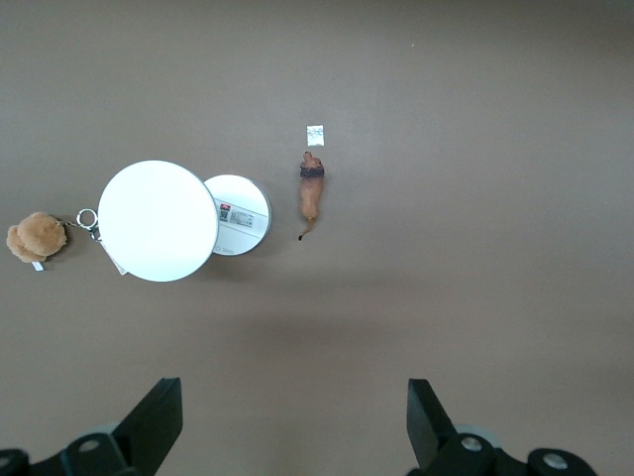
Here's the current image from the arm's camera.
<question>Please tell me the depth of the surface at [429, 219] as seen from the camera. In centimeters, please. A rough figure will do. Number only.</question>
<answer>59</answer>
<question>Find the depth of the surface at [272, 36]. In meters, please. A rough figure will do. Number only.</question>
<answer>0.55</answer>
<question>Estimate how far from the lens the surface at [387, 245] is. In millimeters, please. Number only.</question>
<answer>596</answer>
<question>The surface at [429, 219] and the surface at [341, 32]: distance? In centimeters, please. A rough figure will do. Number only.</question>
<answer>31</answer>
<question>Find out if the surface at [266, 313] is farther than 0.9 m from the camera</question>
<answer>no</answer>
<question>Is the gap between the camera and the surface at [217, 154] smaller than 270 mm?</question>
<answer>no</answer>
